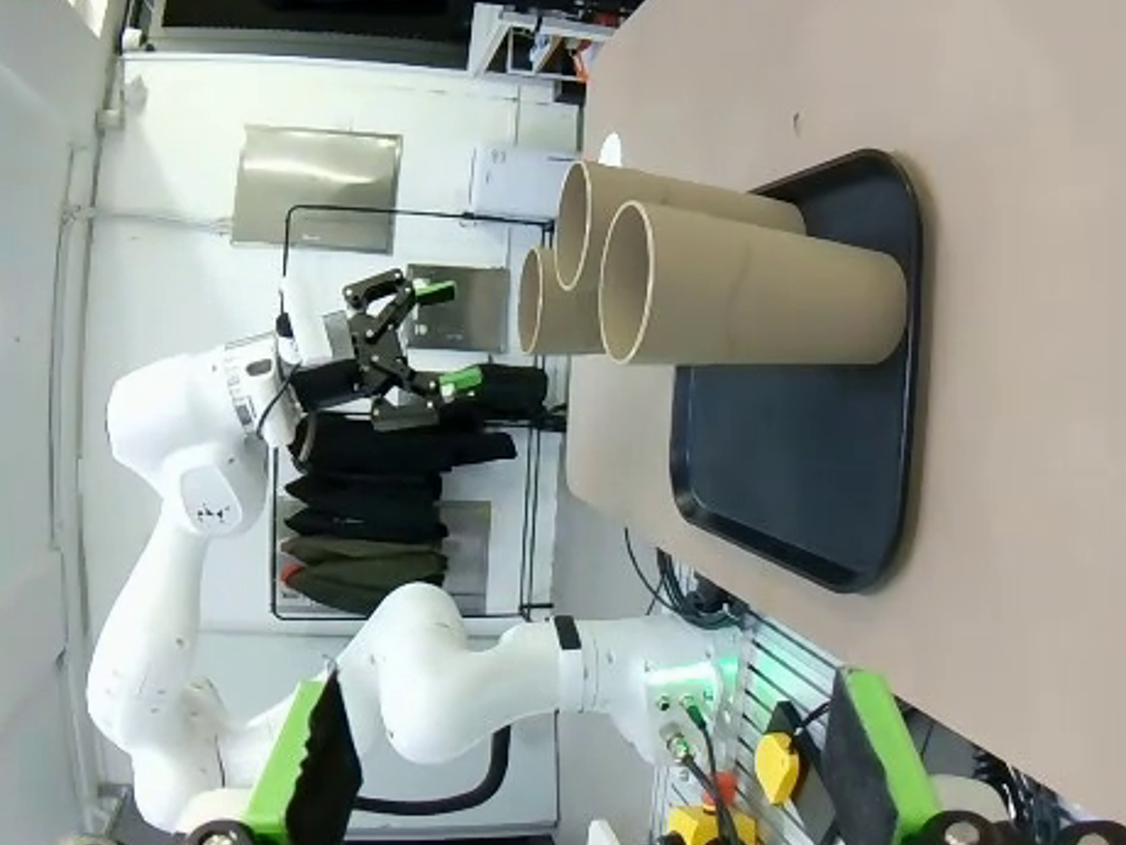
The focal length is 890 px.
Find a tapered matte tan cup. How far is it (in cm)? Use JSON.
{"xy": [699, 286], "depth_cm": 42.1}
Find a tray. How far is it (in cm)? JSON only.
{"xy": [792, 457], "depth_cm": 59.4}
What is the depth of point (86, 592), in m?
3.976
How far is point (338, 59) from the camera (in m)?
3.888
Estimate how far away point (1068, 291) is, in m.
0.350
